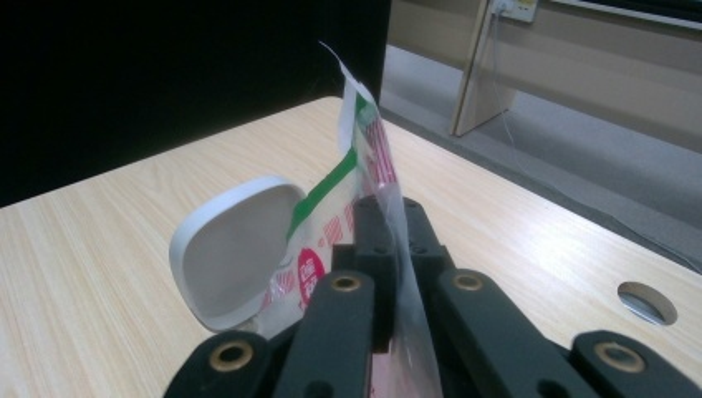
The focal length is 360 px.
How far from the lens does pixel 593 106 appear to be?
142.1cm

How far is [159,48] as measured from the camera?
2.516 ft

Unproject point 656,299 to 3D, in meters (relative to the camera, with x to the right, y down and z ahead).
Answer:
(0.300, 0.098, 0.350)

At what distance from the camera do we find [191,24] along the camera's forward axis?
79.4 centimetres

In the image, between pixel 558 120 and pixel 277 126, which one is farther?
pixel 558 120

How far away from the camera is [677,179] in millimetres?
1721

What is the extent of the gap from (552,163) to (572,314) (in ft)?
5.486

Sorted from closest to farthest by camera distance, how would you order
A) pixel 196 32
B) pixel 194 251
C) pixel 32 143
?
pixel 194 251 → pixel 32 143 → pixel 196 32

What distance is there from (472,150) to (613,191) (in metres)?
0.646

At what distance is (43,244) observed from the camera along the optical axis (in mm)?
362

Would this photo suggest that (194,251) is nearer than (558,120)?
Yes

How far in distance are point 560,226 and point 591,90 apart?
1.282 meters

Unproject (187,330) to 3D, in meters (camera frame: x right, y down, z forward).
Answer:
(-0.136, 0.111, 0.300)

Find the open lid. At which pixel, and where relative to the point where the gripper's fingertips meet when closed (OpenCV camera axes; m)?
(235, 249), offset (-0.064, 0.018, 0.063)

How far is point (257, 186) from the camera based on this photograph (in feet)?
0.546

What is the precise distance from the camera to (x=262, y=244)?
0.190 meters

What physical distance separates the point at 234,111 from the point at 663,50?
1413mm

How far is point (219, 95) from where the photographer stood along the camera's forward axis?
3.028ft
